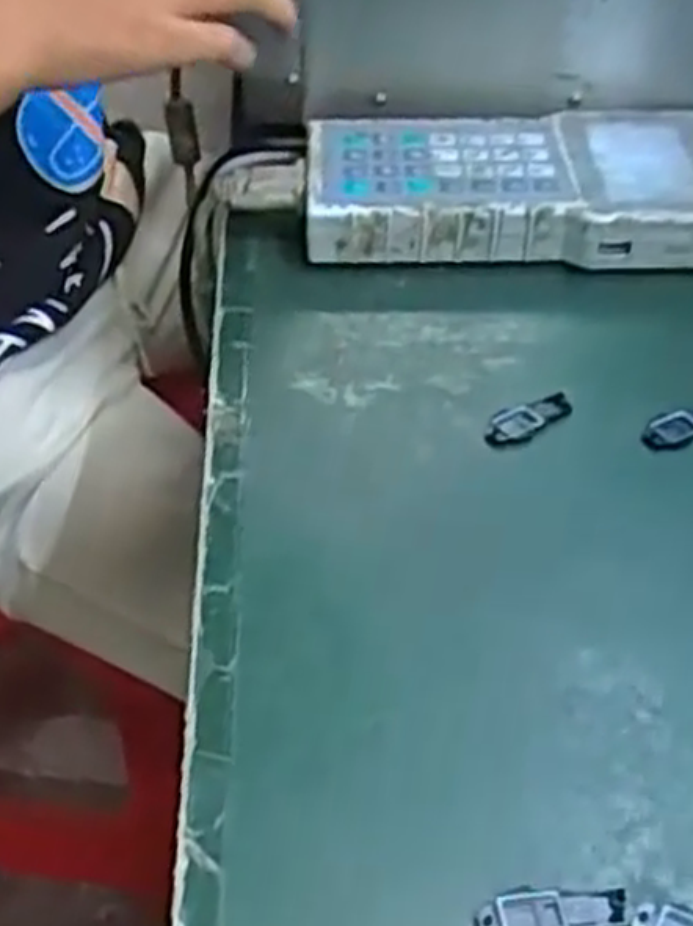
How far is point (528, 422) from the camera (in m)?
0.473
